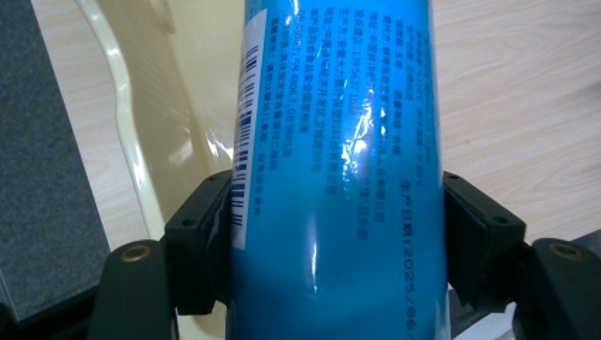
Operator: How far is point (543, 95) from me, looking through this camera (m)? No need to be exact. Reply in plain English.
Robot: The distance between the lens and point (543, 95) is 0.37 m.
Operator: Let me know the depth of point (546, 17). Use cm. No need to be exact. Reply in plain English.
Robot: The range from the camera to point (546, 17) is 37 cm.
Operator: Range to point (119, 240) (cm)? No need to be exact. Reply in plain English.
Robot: Along the camera's viewing axis, point (119, 240) is 31 cm out.
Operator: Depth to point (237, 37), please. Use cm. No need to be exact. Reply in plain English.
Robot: From the viewpoint of this photo, point (237, 37) is 33 cm away.
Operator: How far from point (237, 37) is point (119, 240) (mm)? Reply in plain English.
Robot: Point (237, 37) lies at a distance from point (119, 240) of about 242 mm.
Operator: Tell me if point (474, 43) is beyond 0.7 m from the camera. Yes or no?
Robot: no
